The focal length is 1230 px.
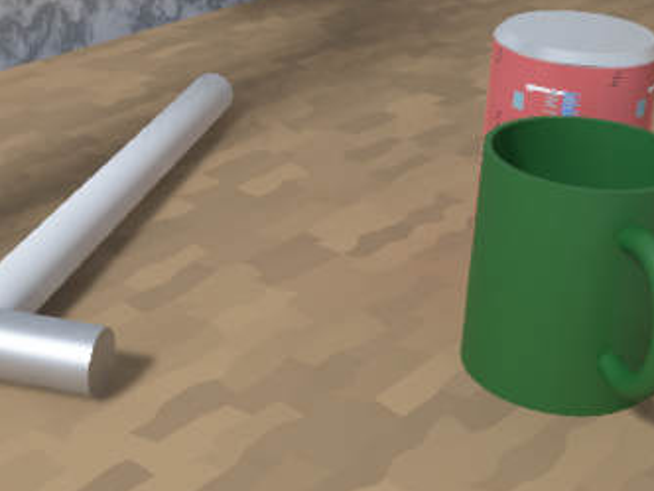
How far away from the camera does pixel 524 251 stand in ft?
1.459

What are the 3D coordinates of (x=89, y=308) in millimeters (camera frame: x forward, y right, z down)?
(520, -100, 27)

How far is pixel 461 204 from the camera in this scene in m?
0.637

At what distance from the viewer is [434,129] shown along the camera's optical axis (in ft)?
2.408

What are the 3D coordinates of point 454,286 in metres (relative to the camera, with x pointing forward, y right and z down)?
(0.554, 0.057, 0.018)

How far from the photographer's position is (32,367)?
17.70 inches

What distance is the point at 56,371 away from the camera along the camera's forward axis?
17.63 inches

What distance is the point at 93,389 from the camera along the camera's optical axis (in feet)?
1.488

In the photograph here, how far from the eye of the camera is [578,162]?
500 mm

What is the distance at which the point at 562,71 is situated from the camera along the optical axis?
51.2 cm

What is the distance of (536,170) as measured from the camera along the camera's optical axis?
1.640ft
